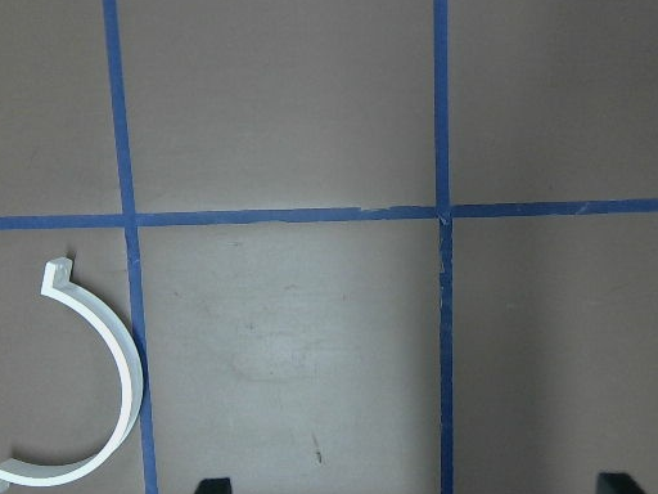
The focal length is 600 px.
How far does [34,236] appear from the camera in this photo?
47.6 centimetres

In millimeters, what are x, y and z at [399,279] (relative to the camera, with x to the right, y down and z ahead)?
(54, 25, 456)

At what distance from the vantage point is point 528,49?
43.0 centimetres

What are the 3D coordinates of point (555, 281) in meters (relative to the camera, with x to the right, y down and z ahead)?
(0.173, 0.026, 0.446)

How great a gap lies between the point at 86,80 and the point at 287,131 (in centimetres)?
15.3

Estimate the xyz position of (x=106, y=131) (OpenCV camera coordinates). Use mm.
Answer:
(-167, -86, 463)

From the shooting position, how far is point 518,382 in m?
0.457

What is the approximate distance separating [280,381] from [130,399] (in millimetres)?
115

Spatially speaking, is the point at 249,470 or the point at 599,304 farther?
the point at 249,470

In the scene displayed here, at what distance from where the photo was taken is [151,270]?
1.547ft

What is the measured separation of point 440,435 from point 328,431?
0.090m

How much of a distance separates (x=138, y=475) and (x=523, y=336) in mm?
332

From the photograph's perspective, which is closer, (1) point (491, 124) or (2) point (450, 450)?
(1) point (491, 124)

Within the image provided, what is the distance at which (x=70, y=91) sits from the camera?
46.2cm

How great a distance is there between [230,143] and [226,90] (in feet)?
0.125

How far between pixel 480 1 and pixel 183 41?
21.7cm

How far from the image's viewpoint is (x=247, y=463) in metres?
0.483

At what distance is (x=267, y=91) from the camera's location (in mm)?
449

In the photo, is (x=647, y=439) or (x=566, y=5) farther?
(x=647, y=439)

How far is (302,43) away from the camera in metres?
0.443

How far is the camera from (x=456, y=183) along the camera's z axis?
445mm
